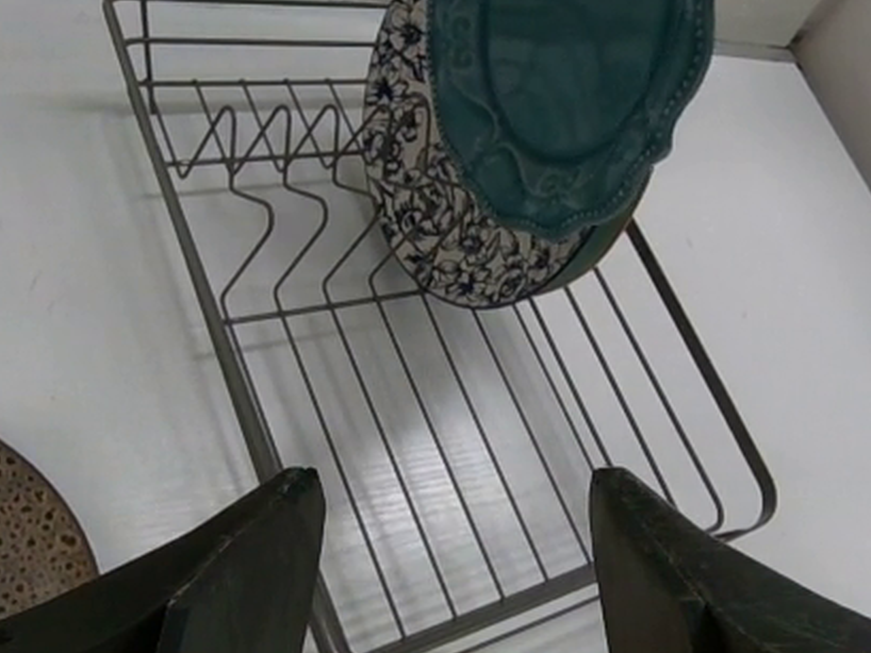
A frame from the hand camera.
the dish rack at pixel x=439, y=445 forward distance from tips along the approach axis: 20.4cm
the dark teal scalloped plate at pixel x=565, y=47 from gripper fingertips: 30.1cm
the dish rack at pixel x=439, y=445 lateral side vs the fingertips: left
